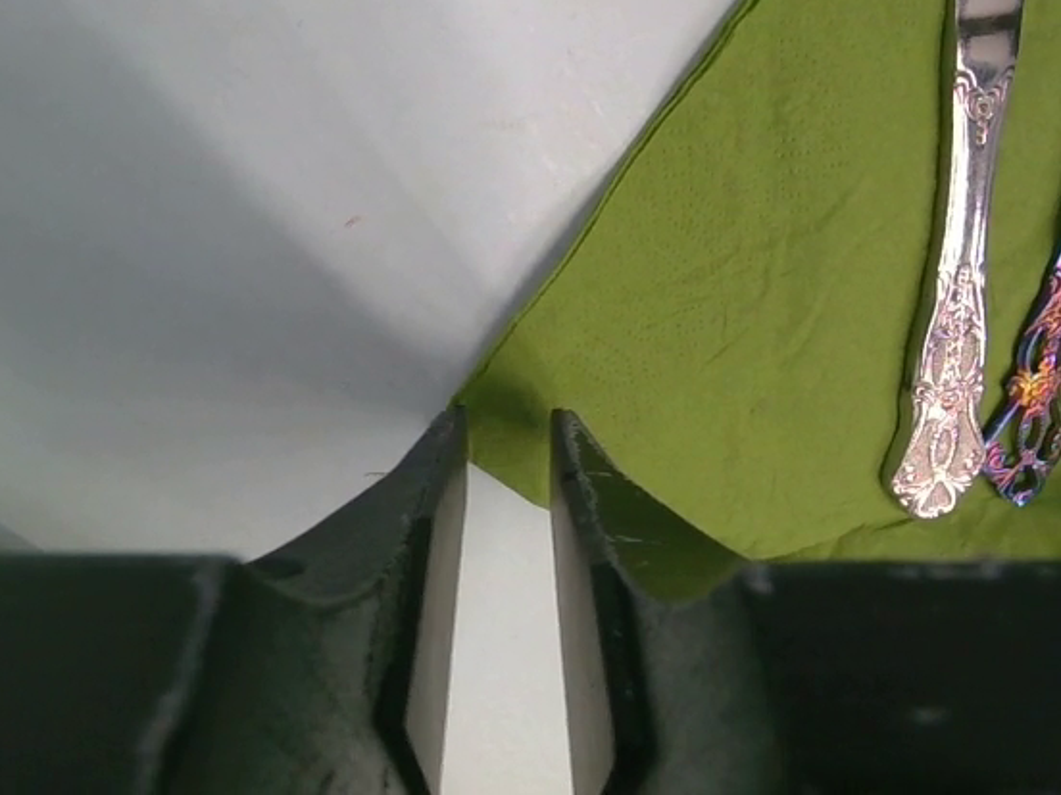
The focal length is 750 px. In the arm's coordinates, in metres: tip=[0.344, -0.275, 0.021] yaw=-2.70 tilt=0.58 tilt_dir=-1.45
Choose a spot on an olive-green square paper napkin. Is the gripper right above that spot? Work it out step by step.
Olive-green square paper napkin: at (723, 325)
Where the gripper would land: (499, 417)
Error right in the picture ≈ 0.048 m
Error up in the picture ≈ 0.016 m
Picture right, in the arm's axes = (cos(yaw), sin(yaw)) = (cos(-2.70), sin(-2.70)) = (-0.904, -0.427)
Picture up, in the arm's axes = (-sin(yaw), cos(yaw)) = (0.427, -0.904)
Move = error right × picture right + error up × picture up = 0.048 × (-0.904, -0.427) + 0.016 × (0.427, -0.904) = (-0.037, -0.035) m
Goal = tip + move = (0.344, -0.275) + (-0.037, -0.035) = (0.307, -0.310) m
Distance to move = √((-0.037)² + (-0.035)²) = 0.051 m
Lined up (within 0.02 m)? 0.051 ≥ 0.02, so no
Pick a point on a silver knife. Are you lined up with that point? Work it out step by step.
Silver knife: at (958, 310)
Where the gripper would land: (499, 417)
Error right in the picture ≈ 0.104 m
Error up in the picture ≈ 0.016 m
Picture right, in the arm's axes = (cos(yaw), sin(yaw)) = (cos(-2.70), sin(-2.70)) = (-0.904, -0.427)
Picture up, in the arm's axes = (-sin(yaw), cos(yaw)) = (0.427, -0.904)
Move = error right × picture right + error up × picture up = 0.104 × (-0.904, -0.427) + 0.016 × (0.427, -0.904) = (-0.087, -0.059) m
Goal = tip + move = (0.344, -0.275) + (-0.087, -0.059) = (0.257, -0.334) m
Distance to move = √((-0.087)² + (-0.059)²) = 0.105 m
Lined up (within 0.02 m)? 0.105 ≥ 0.02, so no
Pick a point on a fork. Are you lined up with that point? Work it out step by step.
Fork: at (1027, 434)
Where the gripper would land: (499, 417)
Error right in the picture ≈ 0.134 m
Error up in the picture ≈ -0.019 m
Picture right, in the arm's axes = (cos(yaw), sin(yaw)) = (cos(-2.70), sin(-2.70)) = (-0.904, -0.427)
Picture up, in the arm's axes = (-sin(yaw), cos(yaw)) = (0.427, -0.904)
Move = error right × picture right + error up × picture up = 0.134 × (-0.904, -0.427) + (-0.019) × (0.427, -0.904) = (-0.129, -0.040) m
Goal = tip + move = (0.344, -0.275) + (-0.129, -0.040) = (0.215, -0.315) m
Distance to move = √((-0.129)² + (-0.040)²) = 0.135 m
Lined up (within 0.02 m)? 0.135 ≥ 0.02, so no
